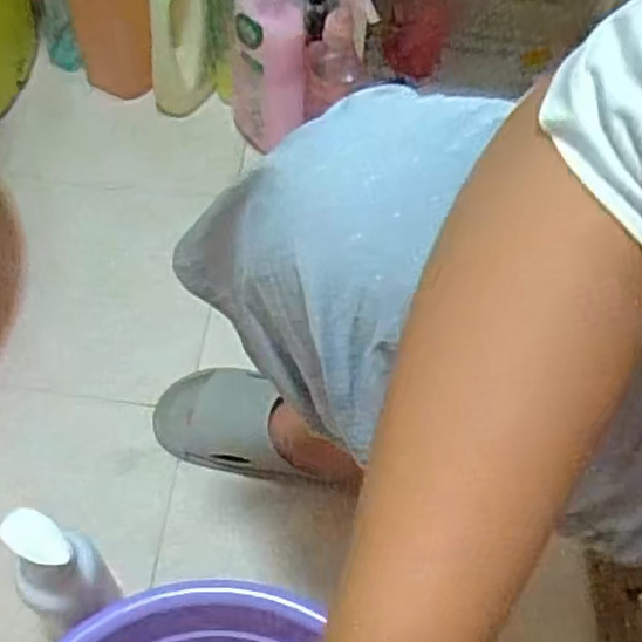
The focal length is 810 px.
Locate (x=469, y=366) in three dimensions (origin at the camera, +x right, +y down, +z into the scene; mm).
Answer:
(48, 16, 273)

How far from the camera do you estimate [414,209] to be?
1.125 feet

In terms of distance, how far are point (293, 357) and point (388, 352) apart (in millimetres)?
66

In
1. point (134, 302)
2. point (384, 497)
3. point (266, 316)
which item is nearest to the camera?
point (384, 497)

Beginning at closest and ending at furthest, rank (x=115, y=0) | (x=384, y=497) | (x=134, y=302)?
(x=384, y=497)
(x=134, y=302)
(x=115, y=0)

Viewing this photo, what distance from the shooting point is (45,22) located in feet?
3.369

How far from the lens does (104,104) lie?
1.056 meters

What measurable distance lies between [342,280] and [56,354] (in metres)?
0.611

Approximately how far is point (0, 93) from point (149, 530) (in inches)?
25.56

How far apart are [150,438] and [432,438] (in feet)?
1.929

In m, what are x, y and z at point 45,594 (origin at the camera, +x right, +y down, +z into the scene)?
(-0.211, 0.209, 0.583)

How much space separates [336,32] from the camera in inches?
34.77

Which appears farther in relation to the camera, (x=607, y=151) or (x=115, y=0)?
(x=115, y=0)

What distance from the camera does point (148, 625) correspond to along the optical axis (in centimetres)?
61.8

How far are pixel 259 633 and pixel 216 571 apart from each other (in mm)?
112

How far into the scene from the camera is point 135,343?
90.6cm

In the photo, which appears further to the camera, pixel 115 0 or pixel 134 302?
pixel 115 0

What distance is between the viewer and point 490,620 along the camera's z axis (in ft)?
0.824

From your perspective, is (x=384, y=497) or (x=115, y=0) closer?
(x=384, y=497)

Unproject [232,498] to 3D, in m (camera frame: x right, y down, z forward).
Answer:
(-0.088, 0.177, 0.787)

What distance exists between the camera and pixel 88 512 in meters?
0.772

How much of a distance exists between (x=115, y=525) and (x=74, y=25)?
2.103ft

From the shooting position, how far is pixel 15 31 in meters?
1.016
